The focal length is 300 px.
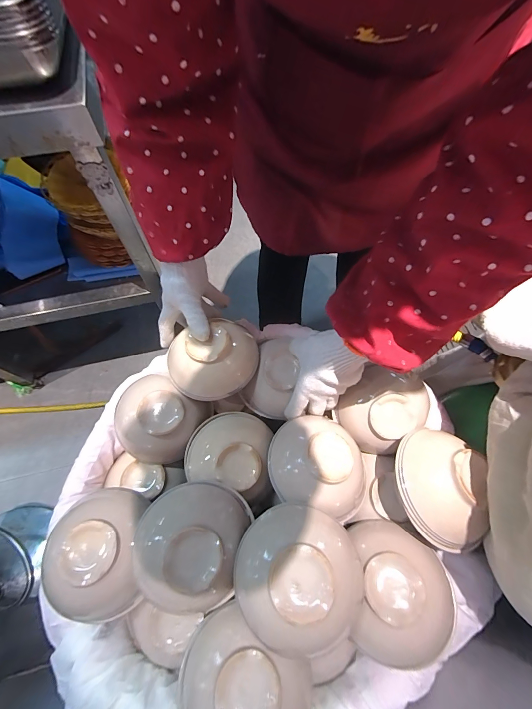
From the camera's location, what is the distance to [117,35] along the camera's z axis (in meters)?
0.24

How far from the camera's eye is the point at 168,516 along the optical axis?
14.86 inches

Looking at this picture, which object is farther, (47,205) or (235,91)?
(47,205)

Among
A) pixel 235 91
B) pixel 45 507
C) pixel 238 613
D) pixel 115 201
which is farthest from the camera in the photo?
pixel 45 507

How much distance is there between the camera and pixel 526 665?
381mm

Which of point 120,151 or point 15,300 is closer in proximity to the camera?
point 120,151

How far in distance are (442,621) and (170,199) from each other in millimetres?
570

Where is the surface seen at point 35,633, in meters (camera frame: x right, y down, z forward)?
(-0.605, 0.732, 0.794)

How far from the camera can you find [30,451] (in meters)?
0.96

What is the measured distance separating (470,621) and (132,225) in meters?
0.80

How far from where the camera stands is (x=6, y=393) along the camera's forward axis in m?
1.01

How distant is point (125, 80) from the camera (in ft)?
0.88

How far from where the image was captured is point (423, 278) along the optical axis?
0.887ft

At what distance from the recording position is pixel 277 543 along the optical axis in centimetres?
36.9

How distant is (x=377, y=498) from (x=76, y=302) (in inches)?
29.62

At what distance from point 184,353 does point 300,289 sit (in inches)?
16.84

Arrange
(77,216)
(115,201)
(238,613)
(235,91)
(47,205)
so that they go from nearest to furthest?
(235,91) → (238,613) → (115,201) → (77,216) → (47,205)

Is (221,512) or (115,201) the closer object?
(221,512)

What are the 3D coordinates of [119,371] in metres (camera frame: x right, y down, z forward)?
(-0.522, 0.061, 1.079)

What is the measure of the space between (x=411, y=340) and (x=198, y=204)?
0.29 meters

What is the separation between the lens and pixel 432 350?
34.4 cm

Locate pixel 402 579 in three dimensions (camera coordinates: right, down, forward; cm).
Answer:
(15.3, 25.0, 33.7)

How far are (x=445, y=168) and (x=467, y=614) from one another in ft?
1.72
